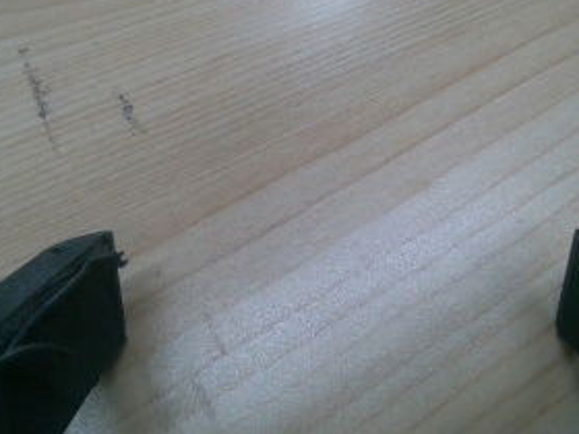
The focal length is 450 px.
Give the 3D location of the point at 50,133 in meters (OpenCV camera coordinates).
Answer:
(-0.064, -0.023, 0.120)

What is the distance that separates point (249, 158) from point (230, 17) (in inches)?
2.09

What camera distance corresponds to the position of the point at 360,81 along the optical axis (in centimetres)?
12.8

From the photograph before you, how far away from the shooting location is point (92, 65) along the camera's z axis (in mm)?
131

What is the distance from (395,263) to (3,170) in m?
0.102

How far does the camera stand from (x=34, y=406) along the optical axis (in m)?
0.060

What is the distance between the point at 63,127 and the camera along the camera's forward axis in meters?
0.121

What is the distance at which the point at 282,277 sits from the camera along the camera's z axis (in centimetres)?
10.1

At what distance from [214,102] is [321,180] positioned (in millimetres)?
38

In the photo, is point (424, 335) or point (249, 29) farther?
point (249, 29)

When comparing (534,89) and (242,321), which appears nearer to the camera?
(242,321)

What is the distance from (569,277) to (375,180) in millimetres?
48

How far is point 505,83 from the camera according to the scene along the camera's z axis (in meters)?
0.128

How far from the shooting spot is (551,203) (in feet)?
0.362

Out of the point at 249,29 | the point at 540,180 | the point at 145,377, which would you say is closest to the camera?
the point at 145,377

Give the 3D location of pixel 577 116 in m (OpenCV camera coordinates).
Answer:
(0.080, -0.028, 0.123)

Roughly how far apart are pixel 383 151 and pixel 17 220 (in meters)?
0.093

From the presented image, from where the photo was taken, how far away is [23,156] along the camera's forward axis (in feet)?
0.383

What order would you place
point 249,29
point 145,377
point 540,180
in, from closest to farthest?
point 145,377, point 540,180, point 249,29

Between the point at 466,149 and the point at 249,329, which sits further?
the point at 466,149

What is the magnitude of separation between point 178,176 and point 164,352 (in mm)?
43

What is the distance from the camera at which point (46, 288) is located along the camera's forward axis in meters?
0.066

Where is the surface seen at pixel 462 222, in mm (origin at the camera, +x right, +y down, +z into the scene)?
(42, 1, 108)
